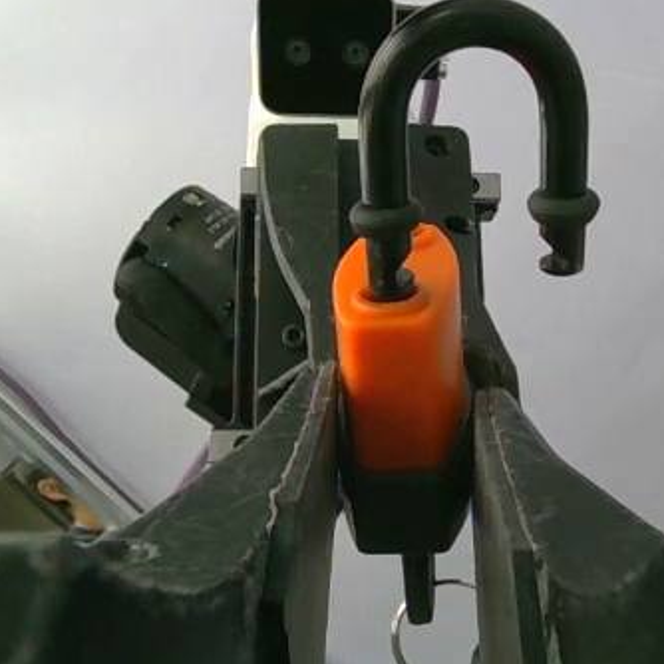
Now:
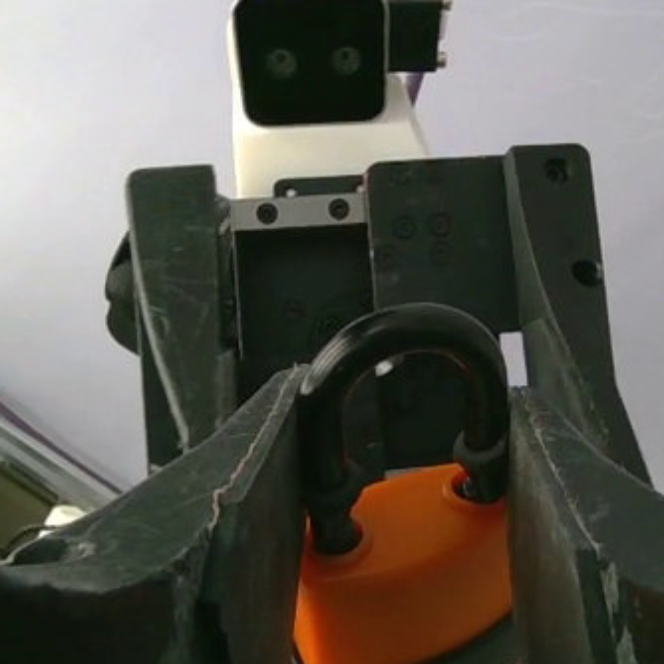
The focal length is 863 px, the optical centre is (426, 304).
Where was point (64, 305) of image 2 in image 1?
[114, 316]
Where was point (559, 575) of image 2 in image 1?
on the gripper
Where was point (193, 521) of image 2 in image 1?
on the gripper
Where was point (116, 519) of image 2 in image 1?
on the gripper
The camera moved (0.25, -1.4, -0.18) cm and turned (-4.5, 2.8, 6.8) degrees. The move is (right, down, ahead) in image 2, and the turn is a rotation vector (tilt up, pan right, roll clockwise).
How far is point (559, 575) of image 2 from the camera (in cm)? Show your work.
Same point in image 1: it moves with the camera, so can't triangulate
Depth by eye ≈ 8.9 cm
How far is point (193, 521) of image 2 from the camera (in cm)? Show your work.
Same point in image 1: it moves with the camera, so can't triangulate
Depth by eye ≈ 8.4 cm
